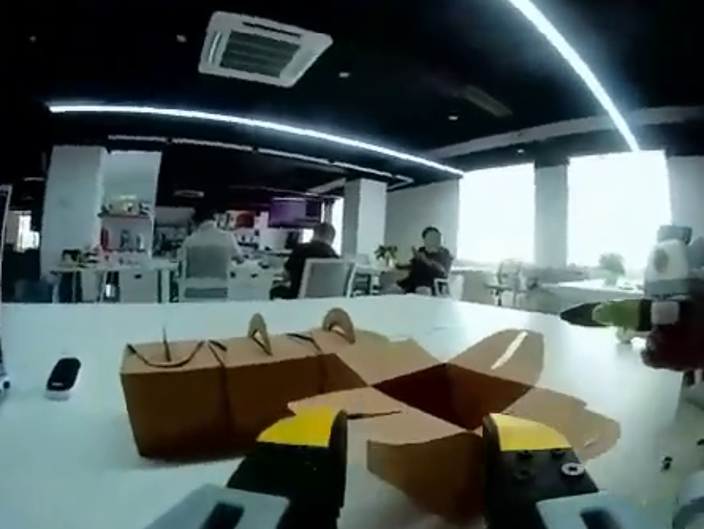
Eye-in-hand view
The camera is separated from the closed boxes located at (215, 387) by 0.9 feet.
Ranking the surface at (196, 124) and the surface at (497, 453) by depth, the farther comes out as the surface at (196, 124).
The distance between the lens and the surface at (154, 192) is 11.4 feet.
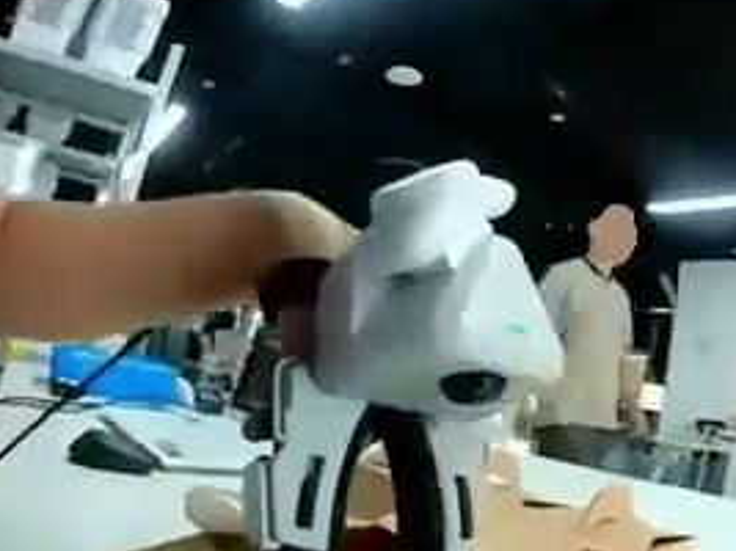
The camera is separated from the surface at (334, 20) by 10.1 feet.
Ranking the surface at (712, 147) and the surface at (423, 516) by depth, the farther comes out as the surface at (712, 147).
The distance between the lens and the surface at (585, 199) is 14.6 feet.
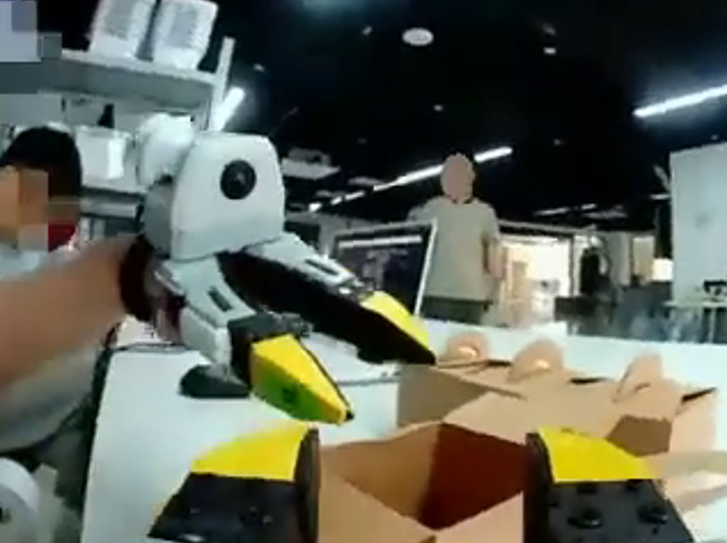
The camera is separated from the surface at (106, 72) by 6.6 feet.
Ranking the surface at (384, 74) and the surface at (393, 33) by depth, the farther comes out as the surface at (384, 74).
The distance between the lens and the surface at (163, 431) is 1.4 feet.
